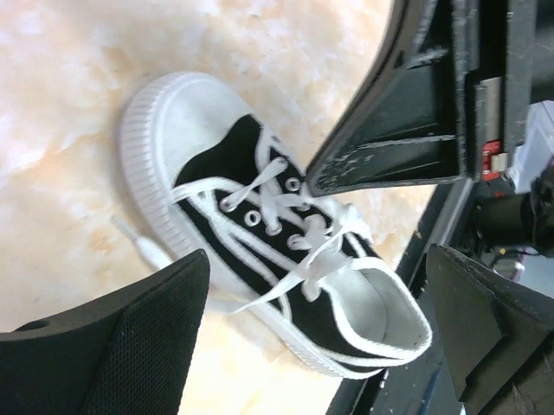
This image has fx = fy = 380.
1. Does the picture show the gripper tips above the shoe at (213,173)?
no
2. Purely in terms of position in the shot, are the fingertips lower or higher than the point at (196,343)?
higher
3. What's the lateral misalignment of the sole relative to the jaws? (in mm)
85 to the left
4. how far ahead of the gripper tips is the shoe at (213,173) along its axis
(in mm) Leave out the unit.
74
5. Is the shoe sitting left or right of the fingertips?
left
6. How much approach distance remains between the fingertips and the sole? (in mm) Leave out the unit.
47
